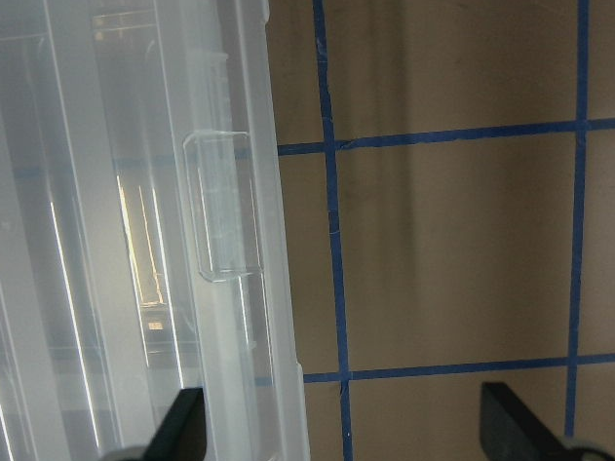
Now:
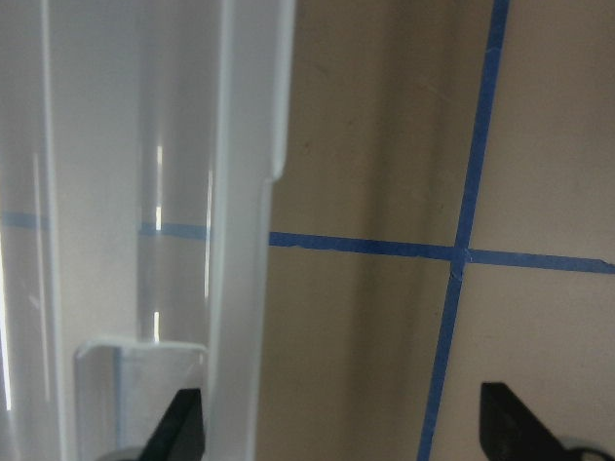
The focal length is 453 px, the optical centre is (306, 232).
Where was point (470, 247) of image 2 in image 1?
[588, 118]
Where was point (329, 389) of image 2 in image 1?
[495, 249]
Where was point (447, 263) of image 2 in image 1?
[573, 133]
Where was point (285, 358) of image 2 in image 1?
[458, 229]
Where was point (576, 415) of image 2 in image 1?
out of view
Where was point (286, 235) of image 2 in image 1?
[449, 132]
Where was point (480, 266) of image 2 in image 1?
[598, 132]
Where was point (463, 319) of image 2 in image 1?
[591, 176]
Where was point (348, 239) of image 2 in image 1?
[496, 127]
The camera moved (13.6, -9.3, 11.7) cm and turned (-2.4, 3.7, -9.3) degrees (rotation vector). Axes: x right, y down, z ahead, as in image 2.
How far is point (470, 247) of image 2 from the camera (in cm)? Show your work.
Same point in image 1: (588, 118)
Lens distortion: small
Without the rotation = (588, 118) rotated by (2.4, -3.7, 9.3) degrees = (567, 146)
Disparity in y = 146 - 247 = -101 px
Pixels from centre = 146 - 232 = -86 px
Depth = (focal length × move down - pixels from centre × move ahead) / disparity = (453 × (-9.3) - (-86) × 11.7) / (-101) = (-4212.9 - (-1006.2)) / (-101) = -3206.7 / (-101) = 31.7 cm
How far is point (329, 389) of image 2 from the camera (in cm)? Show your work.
Same point in image 1: (495, 249)
Lens distortion: small
Without the rotation = (495, 249) rotated by (2.4, -3.7, 9.3) degrees = (458, 257)
Disparity in y = 257 - 389 = -132 px
Pixels from centre = 257 - 232 = 25 px
Depth = (focal length × move down - pixels from centre × move ahead) / disparity = (453 × (-9.3) - 25 × 11.7) / (-132) = (-4212.9 - 292.5) / (-132) = -4505.4 / (-132) = 34.1 cm
